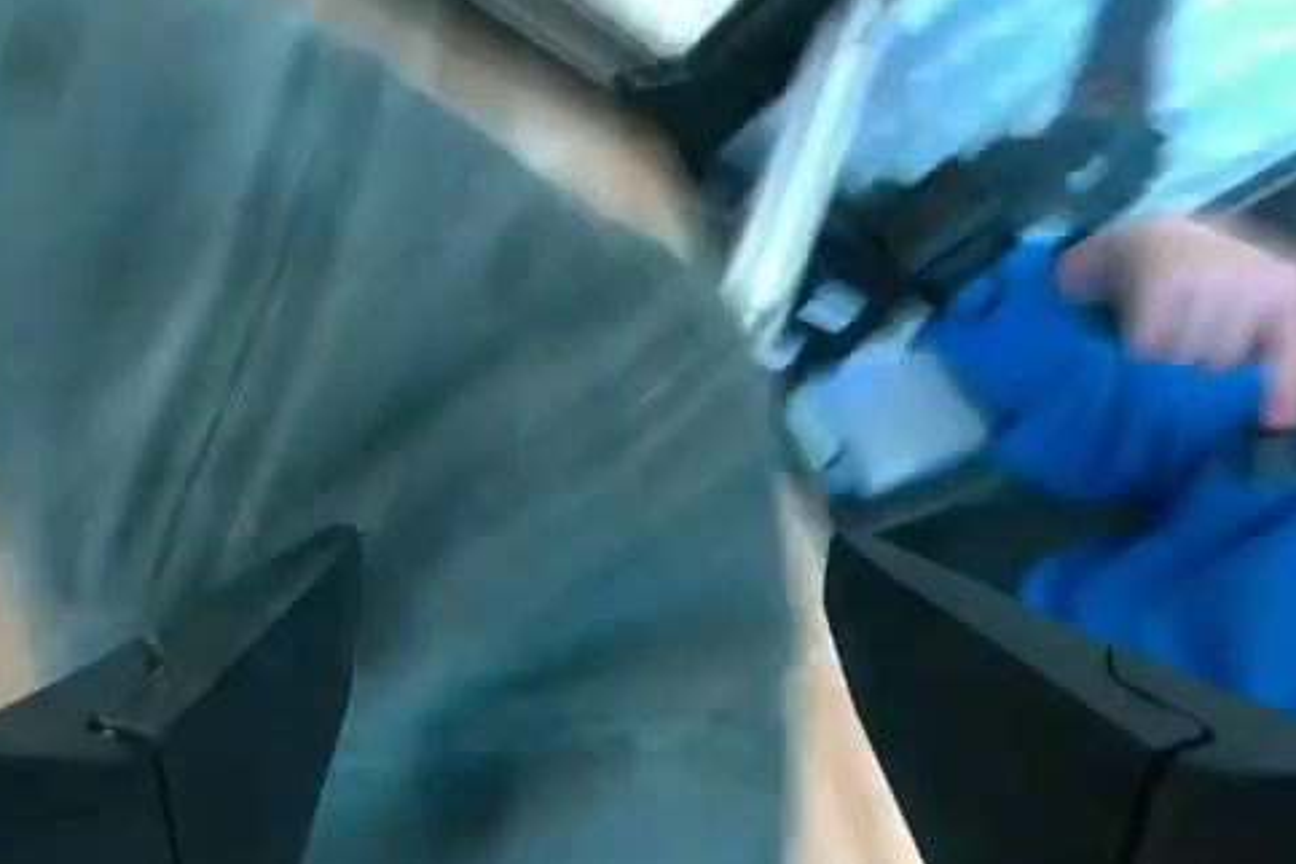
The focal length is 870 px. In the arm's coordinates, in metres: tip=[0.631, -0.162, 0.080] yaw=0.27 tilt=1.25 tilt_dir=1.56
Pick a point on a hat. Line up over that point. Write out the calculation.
Hat: pixel (395, 419)
Spot straight below the gripper: (444, 693)
Gap right in the image ~ -0.025 m
Gap up in the image ~ 0.026 m
Image right, in the arm's axes = (cos(yaw), sin(yaw)) = (cos(0.27), sin(0.27)) = (0.964, 0.267)
Image up, in the arm's axes = (-sin(yaw), cos(yaw)) = (-0.267, 0.964)
Move = gap right * image right + gap up * image up = -0.025 * (0.964, 0.267) + 0.026 * (-0.267, 0.964) = (-0.031, 0.018) m
Target = tip + move = (0.631, -0.162) + (-0.031, 0.018) = (0.600, -0.144) m
Length of the move = sqrt((-0.031)**2 + 0.018**2) = 0.036 m
Already lined up (within 0.02 m)? 0.036 >= 0.02, so no
